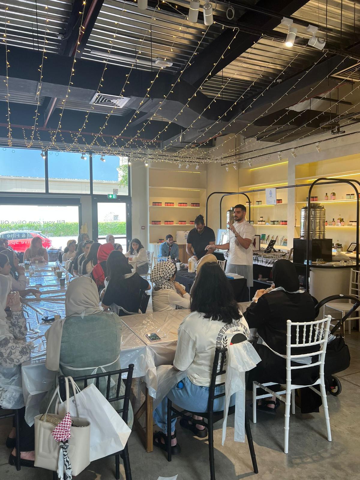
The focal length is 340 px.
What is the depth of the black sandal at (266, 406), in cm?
290.8
